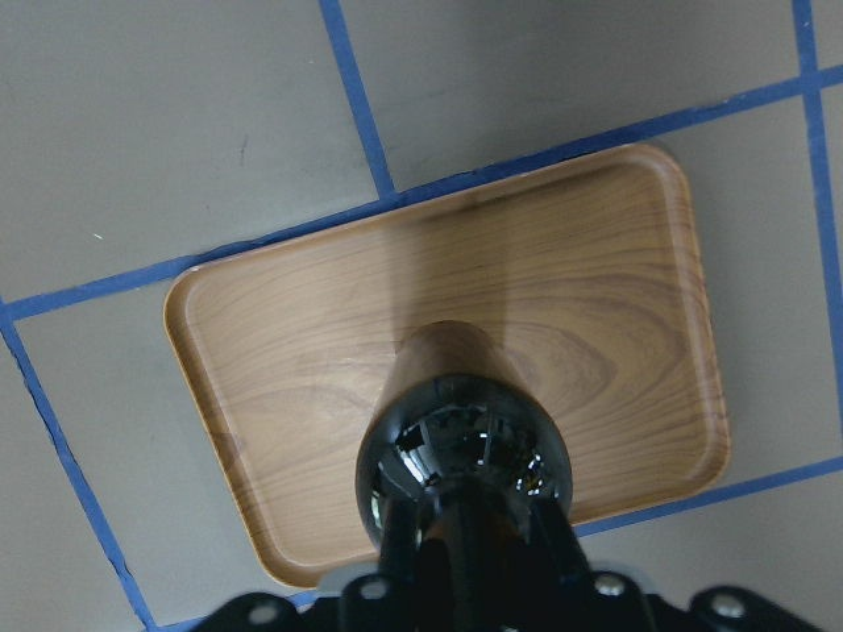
The tray at column 594, row 303: still ahead of the fingertips after they advance 8.9 cm in the direction they face? Yes.
